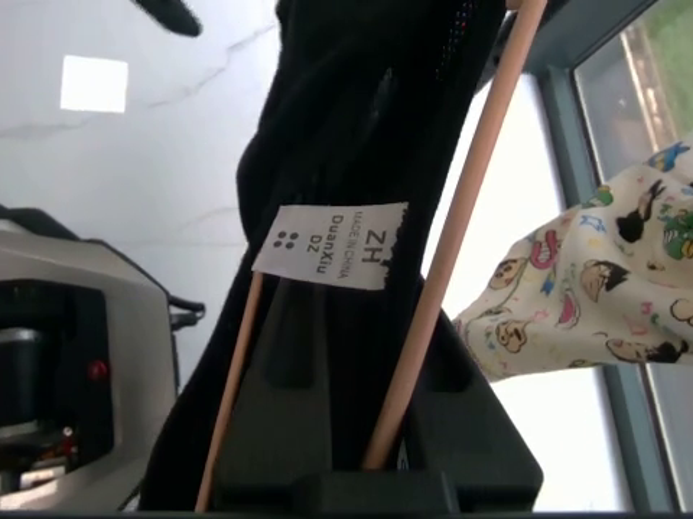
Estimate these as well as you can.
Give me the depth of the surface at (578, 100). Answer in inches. 61.7 inches
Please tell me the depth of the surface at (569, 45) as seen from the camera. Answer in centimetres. 146.1 centimetres
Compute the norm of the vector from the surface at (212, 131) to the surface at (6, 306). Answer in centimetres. 60.8 centimetres
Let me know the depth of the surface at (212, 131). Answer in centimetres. 113.3 centimetres
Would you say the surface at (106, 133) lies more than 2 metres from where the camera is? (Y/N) N
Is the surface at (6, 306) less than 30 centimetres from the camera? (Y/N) N
